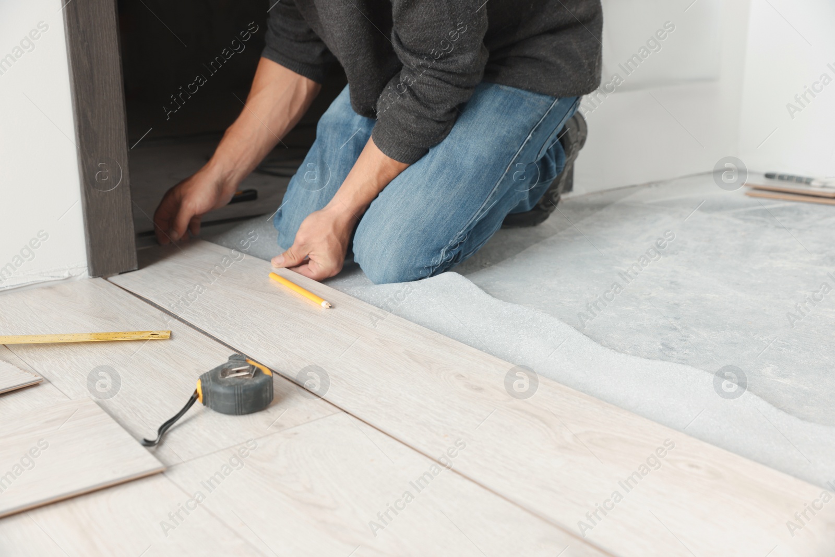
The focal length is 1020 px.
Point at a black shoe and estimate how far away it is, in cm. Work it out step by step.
Location: (560, 181)
Opposite edges: (527, 225), (584, 118)
Size in the image = √((584 − 527)² + (225 − 118)²) = 121 px
Real size ≈ 23.4 cm
Depth = focal length × real size / size in the image = 1020 × 23.4 / 121 = 197.3 cm
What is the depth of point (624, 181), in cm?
236.9
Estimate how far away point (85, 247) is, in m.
1.549
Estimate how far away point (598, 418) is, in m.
1.176
